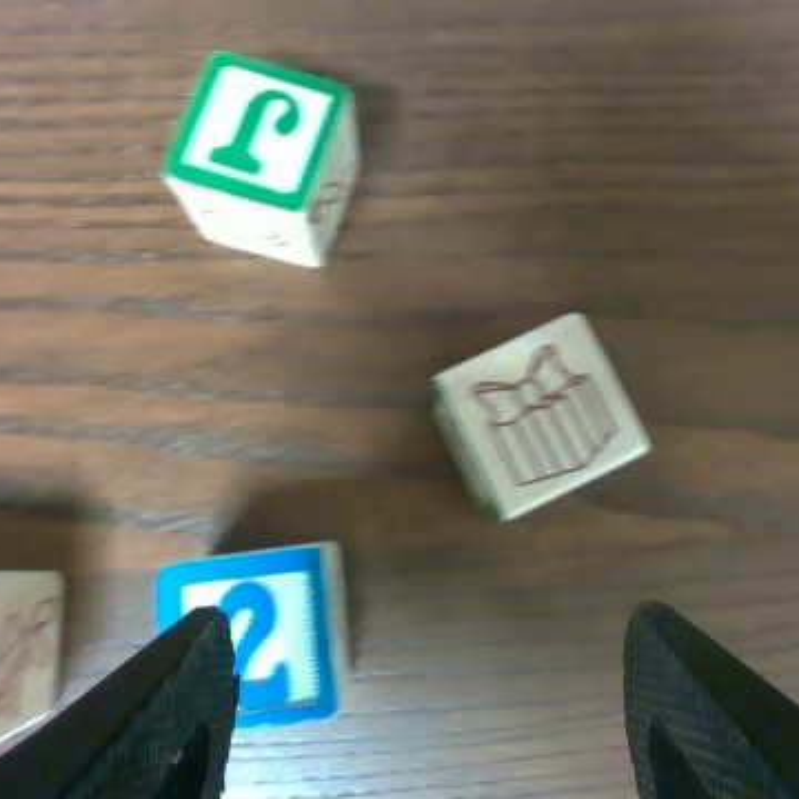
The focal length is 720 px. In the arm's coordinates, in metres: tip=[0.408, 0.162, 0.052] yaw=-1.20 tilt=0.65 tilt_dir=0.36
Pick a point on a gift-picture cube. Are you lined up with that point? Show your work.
Gift-picture cube: at (260, 158)
Spot straight below the gripper: (416, 621)
Gap right in the picture ≈ -0.032 m
Gap up in the picture ≈ 0.090 m
Picture right, in the arm's axes = (cos(yaw), sin(yaw)) = (cos(-1.20), sin(-1.20)) = (0.362, -0.932)
Picture up, in the arm's axes = (-sin(yaw), cos(yaw)) = (0.932, 0.362)
Move = gap right × picture right + gap up × picture up = -0.032 × (0.362, -0.932) + 0.090 × (0.932, 0.362) = (0.072, 0.062) m
New position = tip + move = (0.408, 0.162) + (0.072, 0.062) = (0.480, 0.224) m
Distance to move = √(0.072² + 0.062²) = 0.095 m
Lined up (within 0.02 m)? 0.095 ≥ 0.02, so no
